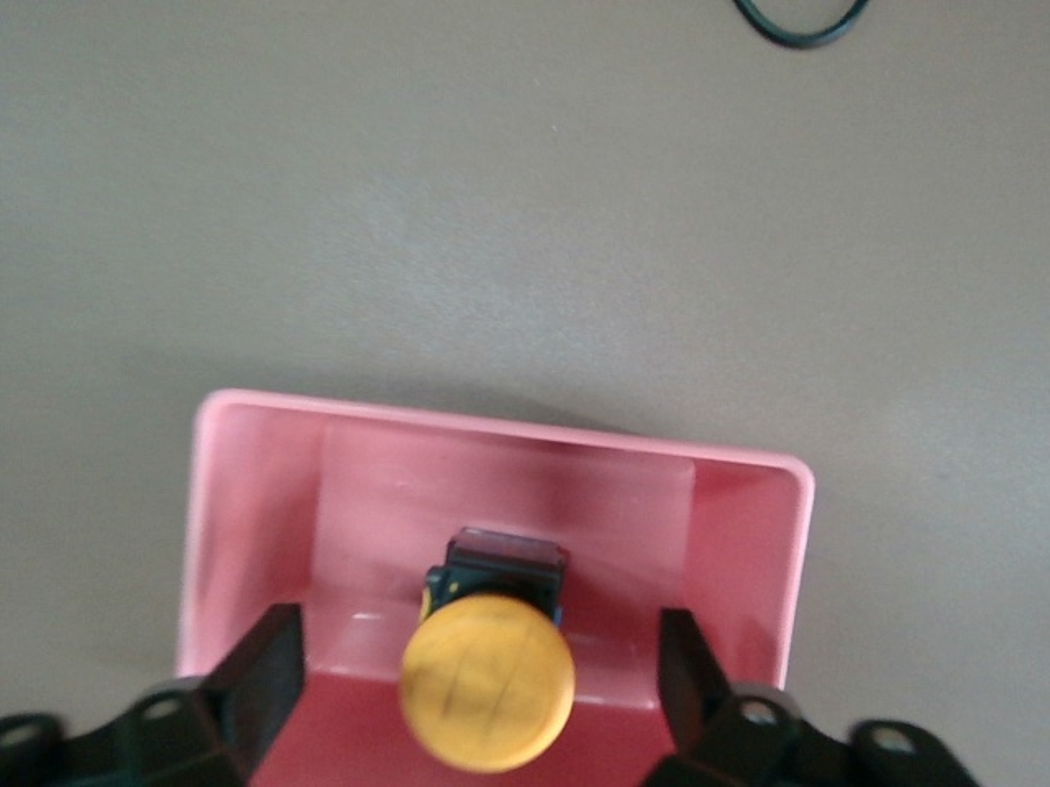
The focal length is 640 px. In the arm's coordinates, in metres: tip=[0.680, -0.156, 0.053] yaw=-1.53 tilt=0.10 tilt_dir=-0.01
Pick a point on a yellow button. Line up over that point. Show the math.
Yellow button: pixel (486, 668)
Spot straight below the gripper: (487, 627)
Error right in the image ≈ 0.002 m
Error up in the image ≈ 0.002 m
Image right, in the arm's axes = (cos(yaw), sin(yaw)) = (cos(-1.53), sin(-1.53)) = (0.041, -0.999)
Image up, in the arm's axes = (-sin(yaw), cos(yaw)) = (0.999, 0.041)
Move = error right × image right + error up × image up = 0.002 × (0.041, -0.999) + 0.002 × (0.999, 0.041) = (0.002, -0.002) m
Goal = tip + move = (0.680, -0.156) + (0.002, -0.002) = (0.682, -0.158) m
Length of the move = √(0.002² + (-0.002)²) = 0.003 m
Lined up already (within 0.02 m)? 0.003 < 0.02, so yes
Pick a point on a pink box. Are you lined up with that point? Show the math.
Pink box: pixel (325, 504)
Spot straight below the gripper: (487, 627)
Error right in the image ≈ -0.056 m
Error up in the image ≈ 0.023 m
Image right, in the arm's axes = (cos(yaw), sin(yaw)) = (cos(-1.53), sin(-1.53)) = (0.041, -0.999)
Image up, in the arm's axes = (-sin(yaw), cos(yaw)) = (0.999, 0.041)
Move = error right × image right + error up × image up = -0.056 × (0.041, -0.999) + 0.023 × (0.999, 0.041) = (0.021, 0.057) m
Goal = tip + move = (0.680, -0.156) + (0.021, 0.057) = (0.701, -0.099) m
Length of the move = √(0.021² + 0.057²) = 0.061 m
Lined up (within 0.02 m)? 0.061 ≥ 0.02, so no
